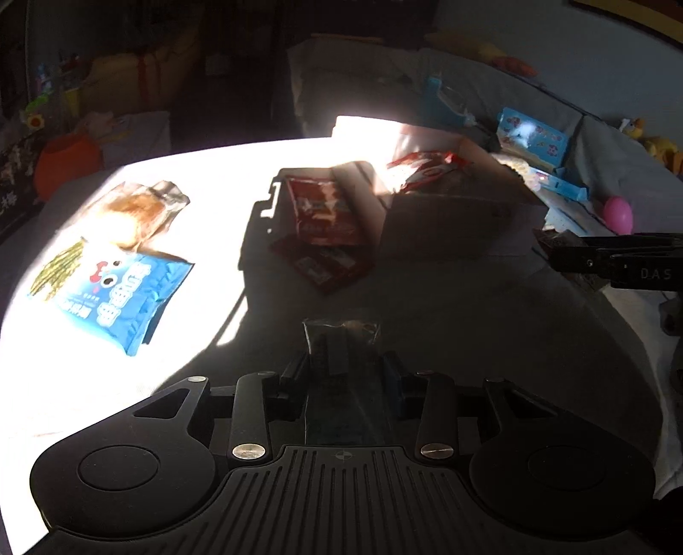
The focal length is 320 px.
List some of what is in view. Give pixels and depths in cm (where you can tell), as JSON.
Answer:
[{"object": "dark clear packet", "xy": [341, 337]}, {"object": "table", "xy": [469, 299], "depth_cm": 26.7}]

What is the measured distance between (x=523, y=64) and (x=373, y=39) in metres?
0.914

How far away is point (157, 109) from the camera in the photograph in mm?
1391

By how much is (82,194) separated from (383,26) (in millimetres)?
1937

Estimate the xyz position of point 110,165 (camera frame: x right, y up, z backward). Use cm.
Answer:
(-56.2, 28.2, -58.5)

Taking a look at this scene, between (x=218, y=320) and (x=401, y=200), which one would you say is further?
(x=401, y=200)

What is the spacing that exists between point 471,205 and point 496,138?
2.689ft

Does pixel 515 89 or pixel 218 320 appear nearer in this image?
pixel 218 320

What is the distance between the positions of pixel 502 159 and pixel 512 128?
30.5 centimetres

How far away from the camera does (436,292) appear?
0.874 ft

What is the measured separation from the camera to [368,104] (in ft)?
3.676

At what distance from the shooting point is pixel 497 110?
43.49 inches

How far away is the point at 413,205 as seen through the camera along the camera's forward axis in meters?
0.250

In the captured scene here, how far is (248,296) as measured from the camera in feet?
0.749

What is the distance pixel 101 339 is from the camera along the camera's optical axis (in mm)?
174

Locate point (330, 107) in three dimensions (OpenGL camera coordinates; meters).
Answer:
(-0.052, 0.779, -1.279)

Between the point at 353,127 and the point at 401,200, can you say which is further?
the point at 353,127

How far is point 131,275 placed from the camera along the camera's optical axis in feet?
0.673
